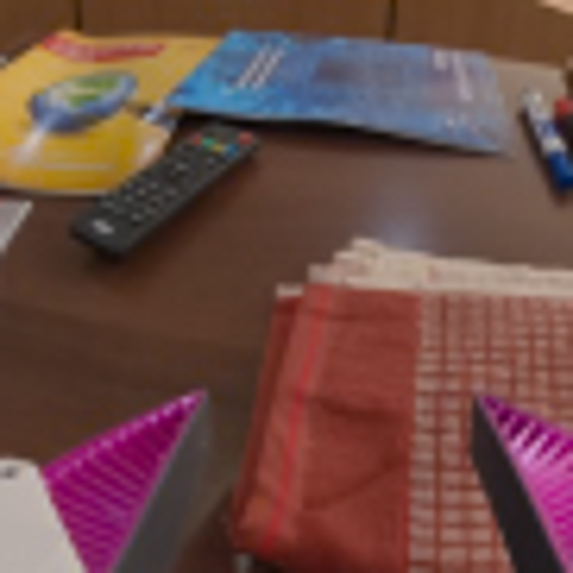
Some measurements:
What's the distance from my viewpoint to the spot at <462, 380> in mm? 239 mm
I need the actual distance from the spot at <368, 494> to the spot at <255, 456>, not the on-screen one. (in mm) 48 mm
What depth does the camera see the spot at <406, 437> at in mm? 220 mm
